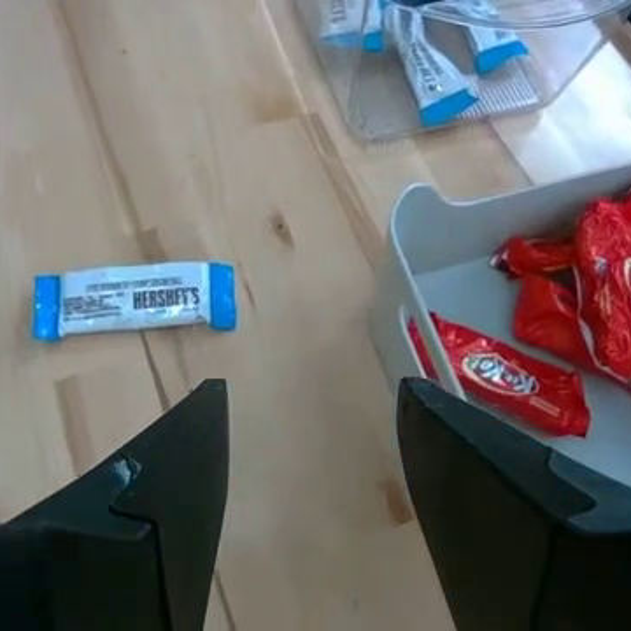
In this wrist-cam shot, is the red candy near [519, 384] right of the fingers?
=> yes
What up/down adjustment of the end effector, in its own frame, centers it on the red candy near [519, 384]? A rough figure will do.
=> You'd move 6 cm down.
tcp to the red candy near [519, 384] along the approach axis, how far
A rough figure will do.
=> That'd be 13 cm.
